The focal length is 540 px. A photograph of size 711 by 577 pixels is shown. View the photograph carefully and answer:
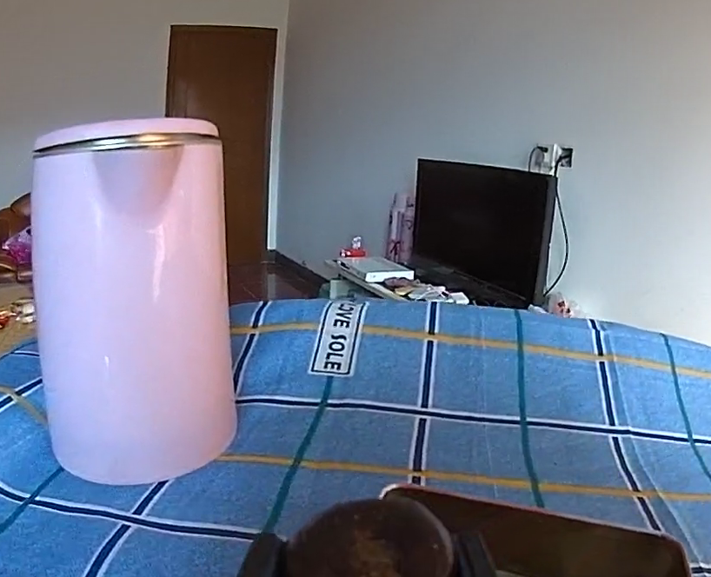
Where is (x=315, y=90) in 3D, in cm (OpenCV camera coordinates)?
(-28.4, -145.4, 368.1)

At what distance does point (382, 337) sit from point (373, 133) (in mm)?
2668

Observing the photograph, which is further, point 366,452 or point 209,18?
point 209,18

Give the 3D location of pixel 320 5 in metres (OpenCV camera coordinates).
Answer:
(-0.261, -2.133, 3.554)

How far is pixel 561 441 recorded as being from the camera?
36.7 cm

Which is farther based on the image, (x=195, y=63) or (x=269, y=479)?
(x=195, y=63)

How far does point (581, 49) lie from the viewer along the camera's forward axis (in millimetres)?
1604

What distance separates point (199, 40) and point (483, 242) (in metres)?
3.24

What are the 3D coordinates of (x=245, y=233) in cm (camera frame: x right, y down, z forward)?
(-93.2, -49.3, 449.3)

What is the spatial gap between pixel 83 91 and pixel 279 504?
164.15 inches

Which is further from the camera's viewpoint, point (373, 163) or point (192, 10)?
point (192, 10)

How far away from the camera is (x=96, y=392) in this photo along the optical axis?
0.28 m

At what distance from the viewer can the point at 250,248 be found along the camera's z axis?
4.55m

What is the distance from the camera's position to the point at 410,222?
242.6 cm

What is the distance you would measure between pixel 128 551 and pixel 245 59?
447.4cm

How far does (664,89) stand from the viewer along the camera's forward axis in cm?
133.0

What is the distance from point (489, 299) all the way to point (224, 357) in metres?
1.61

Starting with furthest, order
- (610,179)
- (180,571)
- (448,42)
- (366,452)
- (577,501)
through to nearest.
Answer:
1. (448,42)
2. (610,179)
3. (366,452)
4. (577,501)
5. (180,571)

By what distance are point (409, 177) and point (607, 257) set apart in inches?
49.43

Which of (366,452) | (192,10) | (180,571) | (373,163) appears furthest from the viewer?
(192,10)

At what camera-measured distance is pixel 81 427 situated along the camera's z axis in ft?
0.94

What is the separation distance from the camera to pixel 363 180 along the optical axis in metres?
3.08

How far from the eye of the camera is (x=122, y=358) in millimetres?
281
